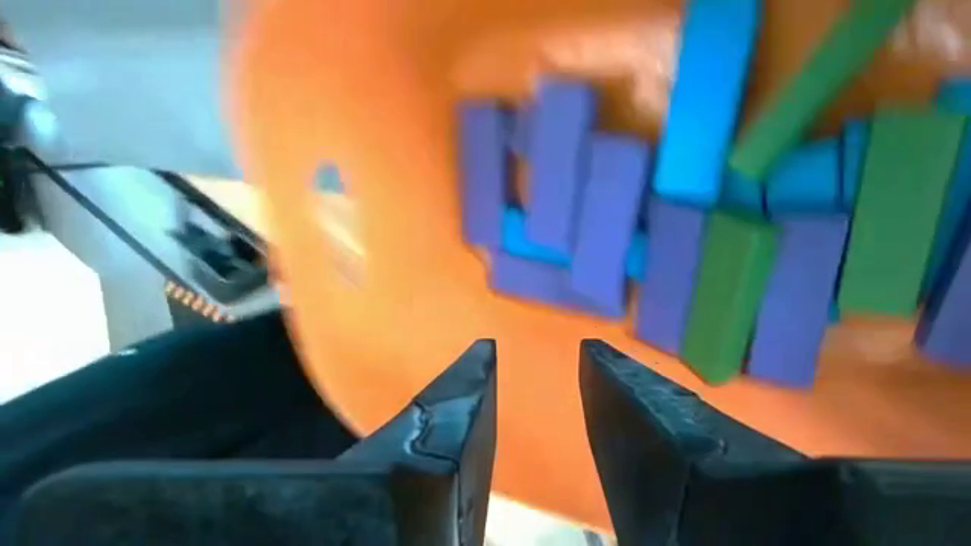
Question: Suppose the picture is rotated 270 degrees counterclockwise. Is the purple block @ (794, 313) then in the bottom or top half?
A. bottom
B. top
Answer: A

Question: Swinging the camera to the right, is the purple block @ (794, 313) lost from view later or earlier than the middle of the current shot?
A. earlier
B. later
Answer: B

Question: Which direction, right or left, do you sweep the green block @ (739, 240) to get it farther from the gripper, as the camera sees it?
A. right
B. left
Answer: A

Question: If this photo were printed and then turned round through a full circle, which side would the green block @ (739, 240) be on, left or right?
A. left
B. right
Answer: B

